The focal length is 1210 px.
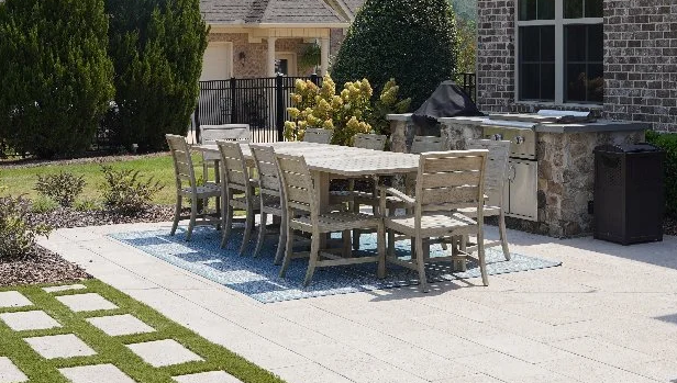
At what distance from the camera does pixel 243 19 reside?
101 feet

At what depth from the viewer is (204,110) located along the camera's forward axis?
2700 cm

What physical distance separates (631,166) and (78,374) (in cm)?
600

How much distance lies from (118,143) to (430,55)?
722 cm

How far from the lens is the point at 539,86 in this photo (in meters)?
14.7

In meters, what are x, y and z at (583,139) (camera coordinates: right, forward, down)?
(2.31, 11.43, -0.49)

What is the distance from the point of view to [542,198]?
11793mm

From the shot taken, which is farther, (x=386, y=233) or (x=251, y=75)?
(x=251, y=75)

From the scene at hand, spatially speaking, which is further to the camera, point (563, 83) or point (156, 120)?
point (156, 120)

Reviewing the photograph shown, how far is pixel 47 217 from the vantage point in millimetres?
13567

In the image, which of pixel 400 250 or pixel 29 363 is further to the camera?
pixel 400 250

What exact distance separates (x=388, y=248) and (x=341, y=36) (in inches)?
953

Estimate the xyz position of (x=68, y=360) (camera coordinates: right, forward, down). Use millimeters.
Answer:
(-1582, 7172, 993)

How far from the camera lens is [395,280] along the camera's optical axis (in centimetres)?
965

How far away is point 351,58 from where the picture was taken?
1794cm

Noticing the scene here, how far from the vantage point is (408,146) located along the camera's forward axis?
1440cm

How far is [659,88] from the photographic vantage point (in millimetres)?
12829

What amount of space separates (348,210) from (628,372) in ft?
14.7

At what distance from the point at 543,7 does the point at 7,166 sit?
33.0 feet

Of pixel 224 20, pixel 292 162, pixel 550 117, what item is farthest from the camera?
pixel 224 20

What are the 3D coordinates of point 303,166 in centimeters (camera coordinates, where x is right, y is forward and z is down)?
(-27, 939, -20)

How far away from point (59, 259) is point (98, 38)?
36.3 feet

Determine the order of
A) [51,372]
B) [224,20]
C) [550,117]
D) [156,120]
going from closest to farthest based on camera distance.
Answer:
[51,372] → [550,117] → [156,120] → [224,20]
